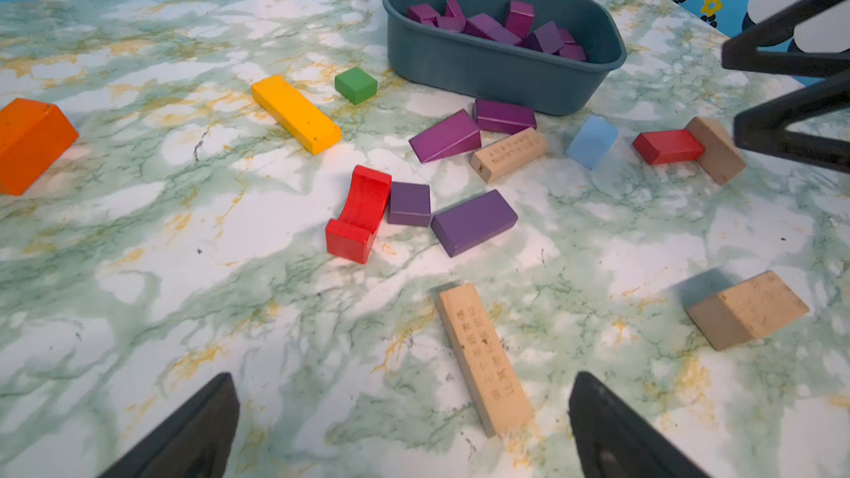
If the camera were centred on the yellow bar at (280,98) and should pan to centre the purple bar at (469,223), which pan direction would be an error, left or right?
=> left
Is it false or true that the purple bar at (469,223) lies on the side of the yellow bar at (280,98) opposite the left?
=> true
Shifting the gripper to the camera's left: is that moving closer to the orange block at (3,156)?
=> yes
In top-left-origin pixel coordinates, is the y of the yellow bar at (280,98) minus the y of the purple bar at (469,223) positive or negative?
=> negative
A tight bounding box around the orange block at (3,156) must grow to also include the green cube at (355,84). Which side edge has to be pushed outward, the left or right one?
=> right
